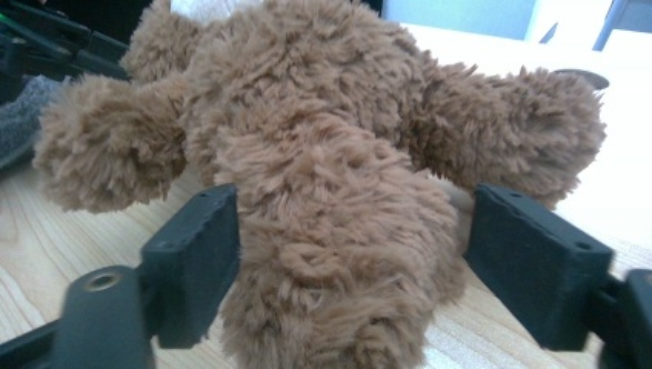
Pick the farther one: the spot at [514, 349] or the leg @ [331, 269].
The spot at [514, 349], it's more distant.
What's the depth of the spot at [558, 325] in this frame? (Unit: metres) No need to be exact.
It's roughly 0.07 metres from the lens.
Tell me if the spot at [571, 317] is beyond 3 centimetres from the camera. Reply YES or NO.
YES.
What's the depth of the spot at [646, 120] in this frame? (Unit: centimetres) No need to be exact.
Approximately 27 centimetres.
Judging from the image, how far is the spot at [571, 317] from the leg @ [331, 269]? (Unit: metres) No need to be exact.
Approximately 0.05 metres.
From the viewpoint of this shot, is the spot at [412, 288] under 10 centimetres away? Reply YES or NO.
YES.
